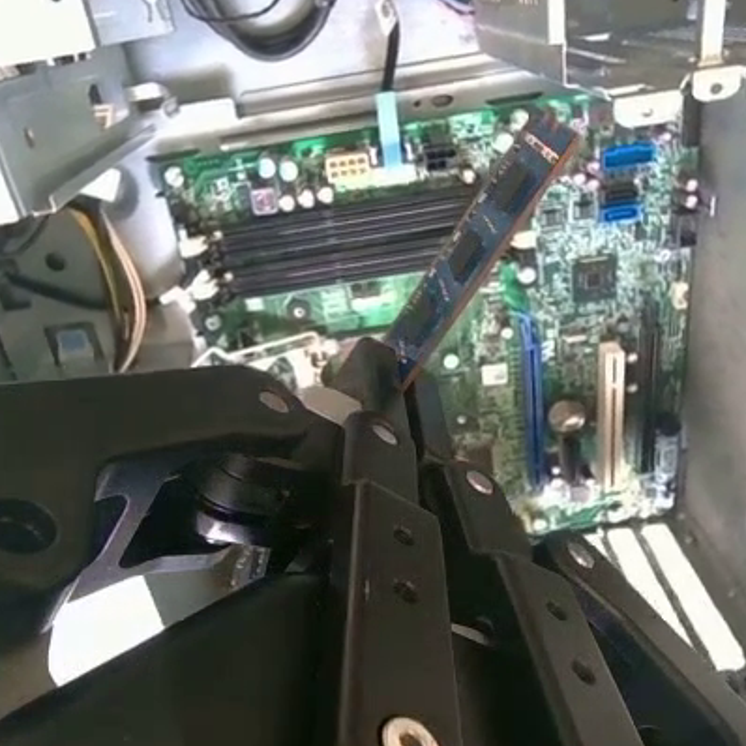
What's the biggest dimension of the ram at column 486, row 242? Round it. Don't use digits.
five centimetres
Compute the depth of the ram at column 486, row 242 in camera coordinates. Round it. Don't use digits.
fourteen centimetres
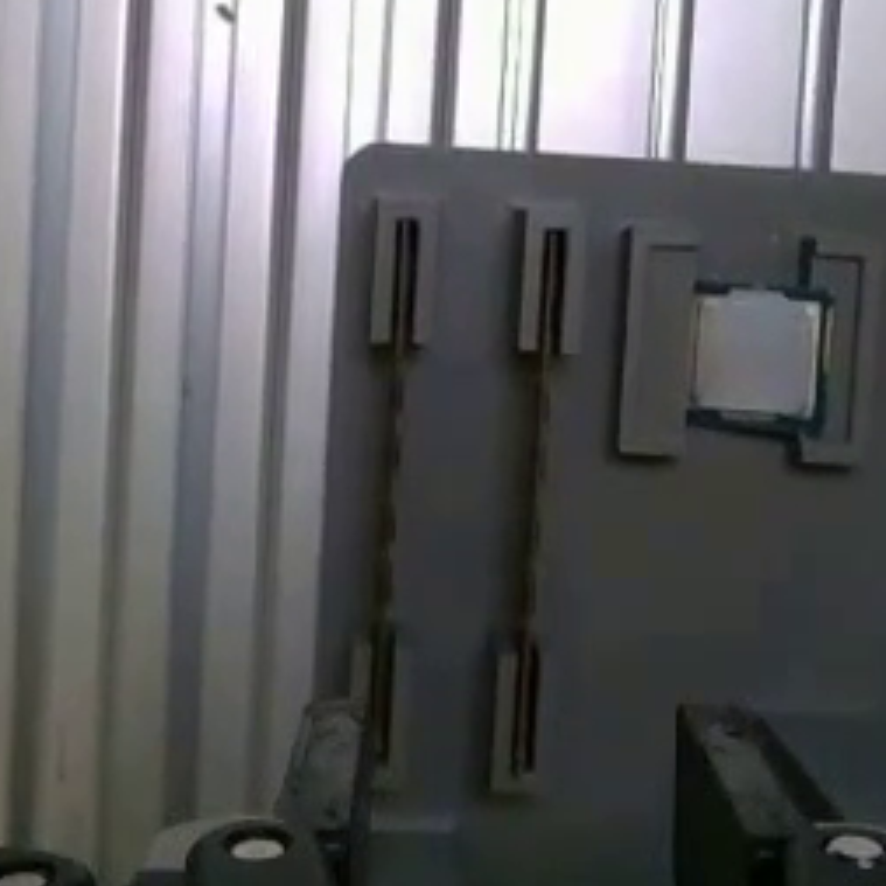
Compute the depth of the small square processor chip at column 758, row 358 in camera coordinates. Round it. Don't use digits.
thirty-five centimetres
